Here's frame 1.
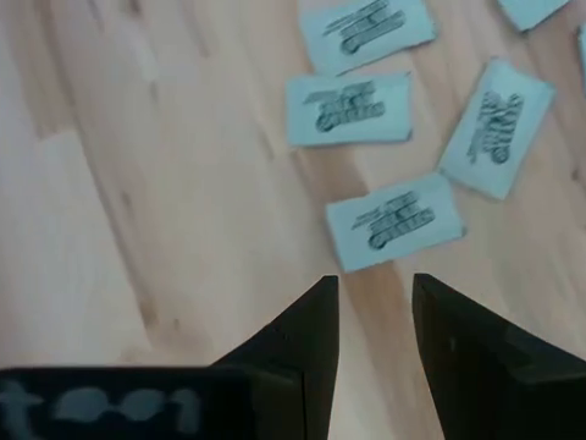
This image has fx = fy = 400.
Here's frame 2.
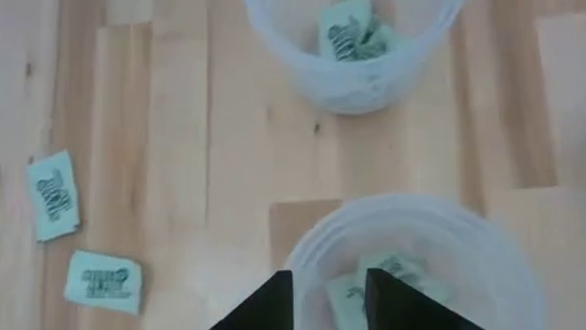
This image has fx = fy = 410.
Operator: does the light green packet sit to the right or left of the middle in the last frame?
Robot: left
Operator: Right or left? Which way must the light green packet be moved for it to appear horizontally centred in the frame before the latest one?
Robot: left
